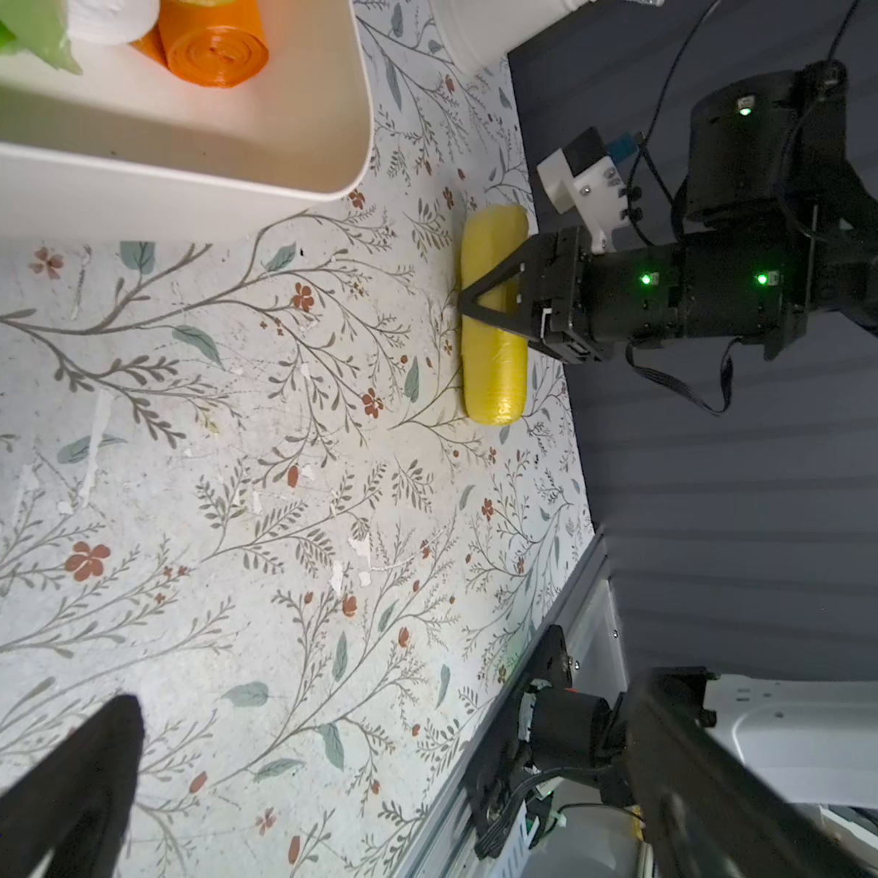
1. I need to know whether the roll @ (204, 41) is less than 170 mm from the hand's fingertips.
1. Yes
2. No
2
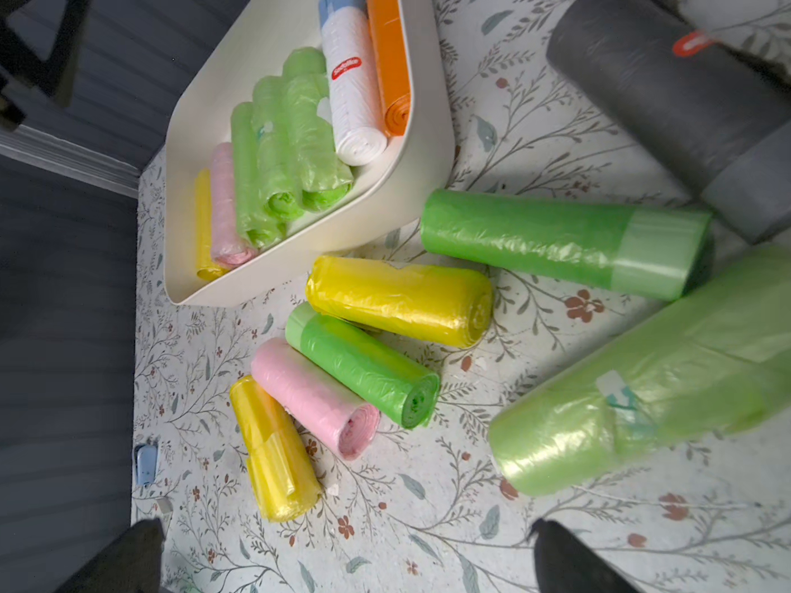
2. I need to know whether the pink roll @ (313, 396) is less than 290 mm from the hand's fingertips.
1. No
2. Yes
2
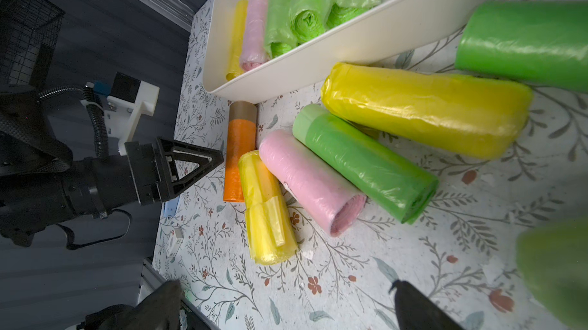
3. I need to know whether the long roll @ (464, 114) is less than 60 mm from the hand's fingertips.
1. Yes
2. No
2
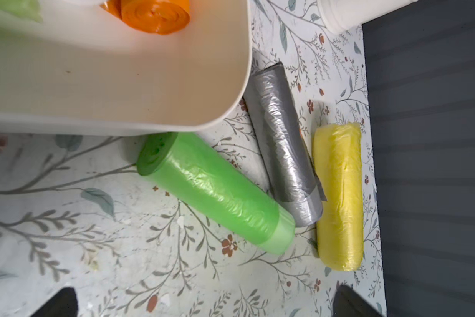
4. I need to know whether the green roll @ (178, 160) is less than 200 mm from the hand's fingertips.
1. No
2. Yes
2
